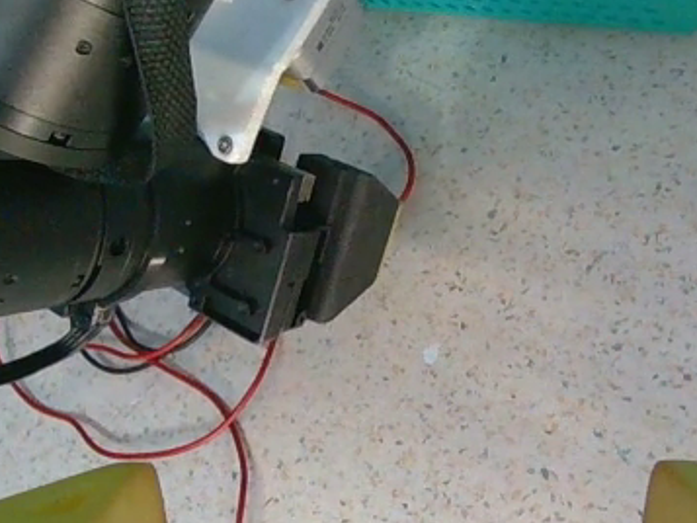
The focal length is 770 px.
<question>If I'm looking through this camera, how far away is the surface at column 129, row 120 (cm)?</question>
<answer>17.7cm</answer>
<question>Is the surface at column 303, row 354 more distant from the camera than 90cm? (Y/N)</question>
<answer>N</answer>
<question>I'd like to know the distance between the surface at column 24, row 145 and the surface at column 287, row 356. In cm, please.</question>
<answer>23.7cm</answer>
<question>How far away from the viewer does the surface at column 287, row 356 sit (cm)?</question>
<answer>38.7cm</answer>
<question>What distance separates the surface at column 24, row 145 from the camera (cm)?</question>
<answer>16.5cm</answer>
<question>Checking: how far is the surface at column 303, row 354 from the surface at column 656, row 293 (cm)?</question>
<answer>17.0cm</answer>
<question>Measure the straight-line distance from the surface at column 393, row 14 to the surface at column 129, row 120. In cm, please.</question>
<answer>28.1cm</answer>
